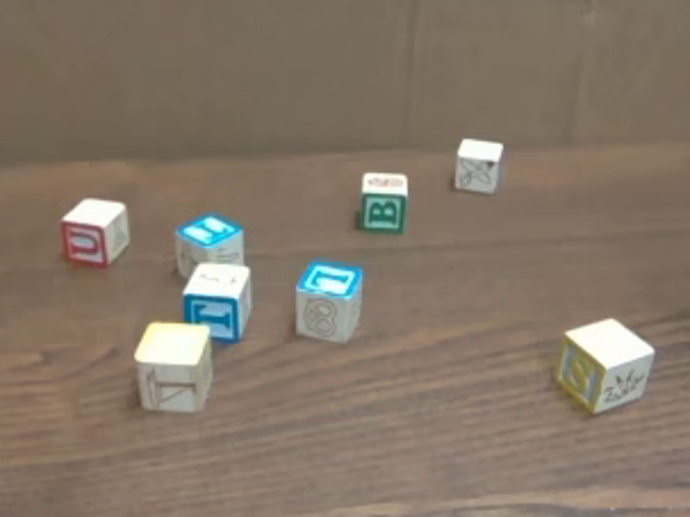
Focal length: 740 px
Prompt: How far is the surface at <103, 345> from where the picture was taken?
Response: About 39.3 cm.

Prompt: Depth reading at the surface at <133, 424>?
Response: About 34.2 cm.

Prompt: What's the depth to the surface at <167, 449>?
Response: About 32.8 cm.

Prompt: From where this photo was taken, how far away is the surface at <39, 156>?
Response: About 62.2 cm.

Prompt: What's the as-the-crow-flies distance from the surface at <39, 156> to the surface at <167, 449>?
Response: About 38.8 cm.

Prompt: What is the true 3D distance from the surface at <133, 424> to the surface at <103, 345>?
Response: About 6.7 cm.

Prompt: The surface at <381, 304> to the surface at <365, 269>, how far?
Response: About 3.9 cm.

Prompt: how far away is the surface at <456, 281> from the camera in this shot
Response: About 46.1 cm.

